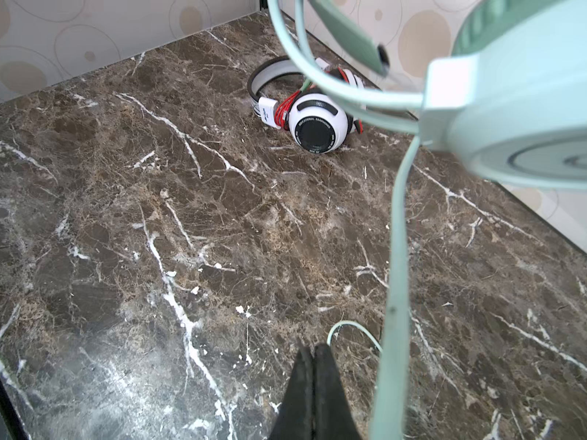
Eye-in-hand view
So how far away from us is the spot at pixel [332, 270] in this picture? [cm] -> 35.6
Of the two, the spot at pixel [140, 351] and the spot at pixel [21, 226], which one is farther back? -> spot at pixel [21, 226]
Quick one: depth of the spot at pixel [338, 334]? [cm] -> 32.2
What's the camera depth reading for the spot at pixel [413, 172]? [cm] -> 44.3
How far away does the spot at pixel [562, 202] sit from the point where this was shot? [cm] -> 41.1
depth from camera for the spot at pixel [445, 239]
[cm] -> 38.9
